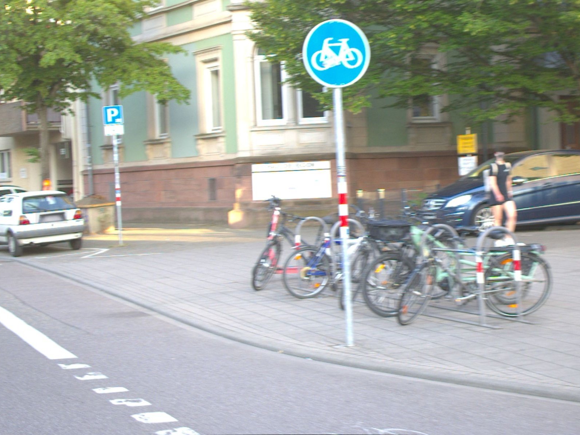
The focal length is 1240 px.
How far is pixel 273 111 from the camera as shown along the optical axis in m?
32.7

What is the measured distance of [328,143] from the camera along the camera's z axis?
31813mm

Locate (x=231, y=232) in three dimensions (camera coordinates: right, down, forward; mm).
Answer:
(-1477, 385, 31603)

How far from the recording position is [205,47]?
3608cm

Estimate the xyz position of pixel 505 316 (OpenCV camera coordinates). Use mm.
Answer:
(2079, 950, 11950)

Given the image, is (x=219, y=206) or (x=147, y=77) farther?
(x=219, y=206)

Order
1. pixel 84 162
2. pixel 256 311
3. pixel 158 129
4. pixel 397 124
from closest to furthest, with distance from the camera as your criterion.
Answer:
pixel 256 311 < pixel 397 124 < pixel 158 129 < pixel 84 162

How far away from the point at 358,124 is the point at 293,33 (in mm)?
6153

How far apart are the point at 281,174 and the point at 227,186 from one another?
3838mm

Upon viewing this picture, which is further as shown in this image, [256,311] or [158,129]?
[158,129]

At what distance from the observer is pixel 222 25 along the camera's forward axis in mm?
34900

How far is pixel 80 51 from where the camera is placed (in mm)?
30908

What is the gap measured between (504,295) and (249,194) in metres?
20.1

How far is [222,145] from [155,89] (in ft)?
9.56

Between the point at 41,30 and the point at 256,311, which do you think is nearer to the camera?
the point at 256,311

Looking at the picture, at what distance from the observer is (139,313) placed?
15550mm

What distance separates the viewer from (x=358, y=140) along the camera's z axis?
3170 cm

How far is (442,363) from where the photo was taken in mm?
10426

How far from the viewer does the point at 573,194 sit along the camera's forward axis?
23.9 metres

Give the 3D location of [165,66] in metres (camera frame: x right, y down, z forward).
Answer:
(-3.51, -4.23, 35.04)

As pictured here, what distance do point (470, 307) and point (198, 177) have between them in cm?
2513

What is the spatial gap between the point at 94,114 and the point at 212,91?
8.53 metres

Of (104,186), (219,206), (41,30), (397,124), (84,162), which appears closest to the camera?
(41,30)
